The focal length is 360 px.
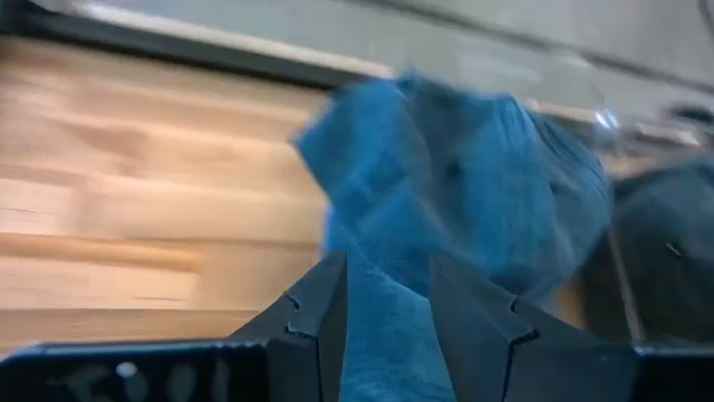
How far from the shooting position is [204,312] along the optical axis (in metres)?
0.243

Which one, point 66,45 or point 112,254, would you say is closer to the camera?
point 112,254

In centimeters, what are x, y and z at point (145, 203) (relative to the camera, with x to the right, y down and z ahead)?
(-15.2, -0.1, 25.5)

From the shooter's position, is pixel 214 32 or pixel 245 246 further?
pixel 214 32

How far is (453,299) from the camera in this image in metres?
0.085

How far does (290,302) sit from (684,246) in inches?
12.09

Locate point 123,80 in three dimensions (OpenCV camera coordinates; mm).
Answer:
(-185, -96, 279)

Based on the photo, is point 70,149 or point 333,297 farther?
point 70,149

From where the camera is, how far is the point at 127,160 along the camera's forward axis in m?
0.261

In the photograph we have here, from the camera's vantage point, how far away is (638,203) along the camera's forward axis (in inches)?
11.00

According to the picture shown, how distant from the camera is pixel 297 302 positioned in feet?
0.236

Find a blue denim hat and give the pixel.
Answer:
(469, 190)

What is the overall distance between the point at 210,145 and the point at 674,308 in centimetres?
36.6

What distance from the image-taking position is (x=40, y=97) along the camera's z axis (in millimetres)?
257

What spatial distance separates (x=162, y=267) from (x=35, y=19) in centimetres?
21.0

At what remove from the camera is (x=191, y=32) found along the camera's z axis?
305 mm

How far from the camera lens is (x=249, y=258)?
26.4 cm

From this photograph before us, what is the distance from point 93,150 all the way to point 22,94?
63 mm
